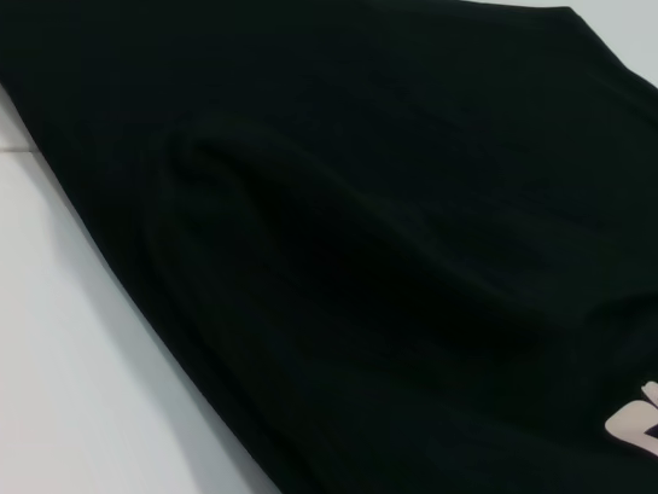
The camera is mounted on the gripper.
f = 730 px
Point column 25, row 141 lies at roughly 31 cm from the camera.
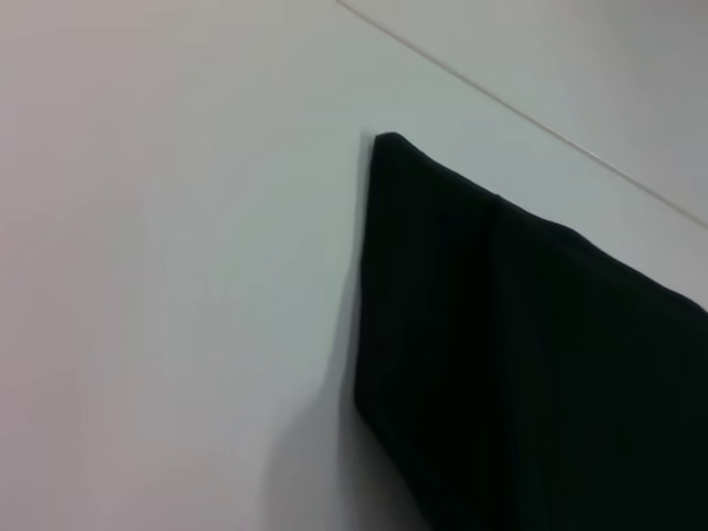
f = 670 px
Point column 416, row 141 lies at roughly 33 cm from the camera.
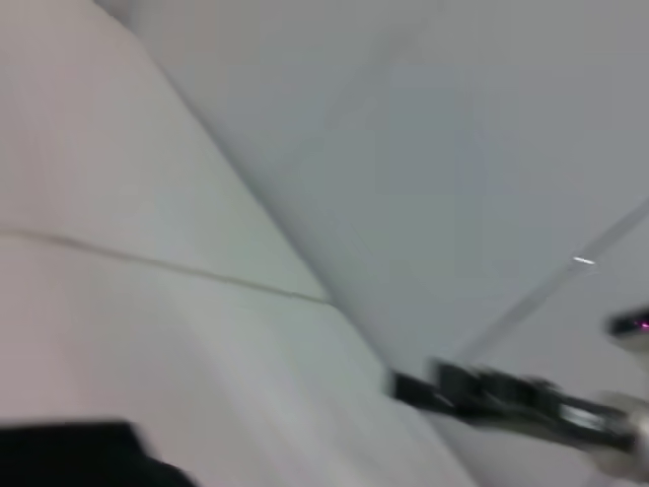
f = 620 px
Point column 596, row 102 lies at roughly 77 cm from the camera.
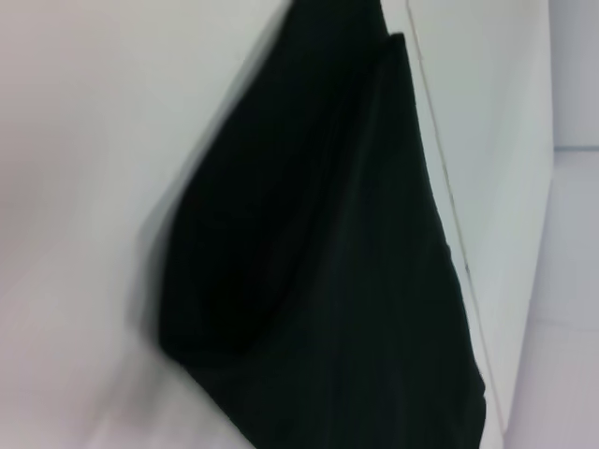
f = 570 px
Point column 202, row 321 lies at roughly 19 cm from the camera.
